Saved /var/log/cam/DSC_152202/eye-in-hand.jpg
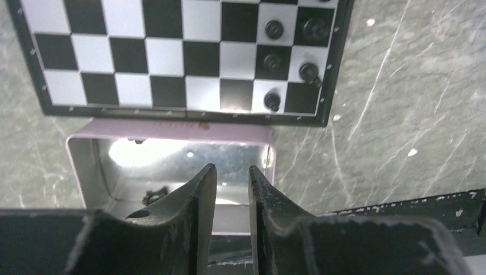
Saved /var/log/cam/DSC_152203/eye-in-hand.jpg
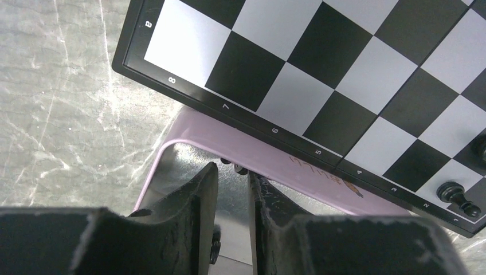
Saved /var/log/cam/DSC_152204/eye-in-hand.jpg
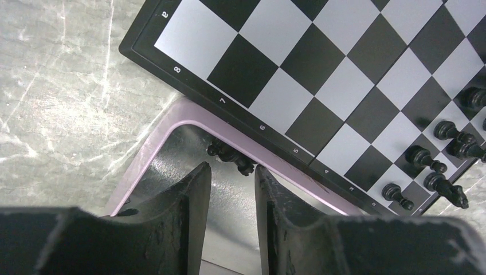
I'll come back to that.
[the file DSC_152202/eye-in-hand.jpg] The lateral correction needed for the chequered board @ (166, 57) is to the left.
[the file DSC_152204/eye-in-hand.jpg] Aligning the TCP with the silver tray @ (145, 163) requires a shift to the left.
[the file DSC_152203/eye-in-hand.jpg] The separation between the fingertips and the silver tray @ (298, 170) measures 4 cm.
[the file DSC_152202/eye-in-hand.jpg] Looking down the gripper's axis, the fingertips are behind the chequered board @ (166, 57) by 11 cm.
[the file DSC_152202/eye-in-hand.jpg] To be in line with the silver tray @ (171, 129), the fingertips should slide 6 cm left.
